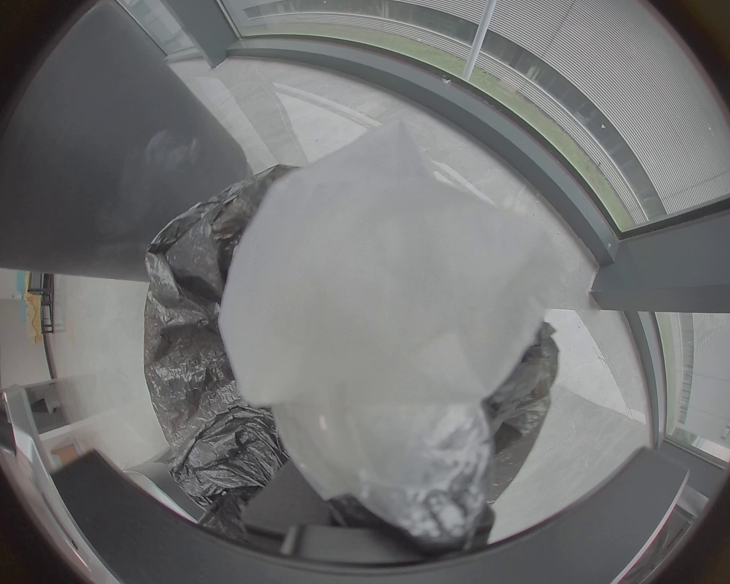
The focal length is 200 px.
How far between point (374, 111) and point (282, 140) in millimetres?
205

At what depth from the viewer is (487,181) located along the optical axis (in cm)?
31.4

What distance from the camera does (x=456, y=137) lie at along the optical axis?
320 millimetres

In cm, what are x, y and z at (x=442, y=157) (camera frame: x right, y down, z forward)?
(14.8, -25.4, 32.1)

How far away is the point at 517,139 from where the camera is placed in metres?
0.267

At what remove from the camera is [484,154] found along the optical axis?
0.315 m

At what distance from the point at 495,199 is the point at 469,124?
0.550 feet

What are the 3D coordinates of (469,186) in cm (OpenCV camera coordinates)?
(19.2, -19.5, 31.6)

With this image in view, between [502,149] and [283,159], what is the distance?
43.9cm

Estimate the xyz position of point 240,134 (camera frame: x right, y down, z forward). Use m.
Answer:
(-0.299, -0.380, 0.353)

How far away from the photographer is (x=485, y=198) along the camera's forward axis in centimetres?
31.3

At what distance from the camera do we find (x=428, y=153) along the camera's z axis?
0.323 m

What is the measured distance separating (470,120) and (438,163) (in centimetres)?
12.6

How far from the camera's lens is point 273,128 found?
0.347m

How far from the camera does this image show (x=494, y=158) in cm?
31.3

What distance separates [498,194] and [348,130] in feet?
1.046

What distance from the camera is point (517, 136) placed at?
267 mm
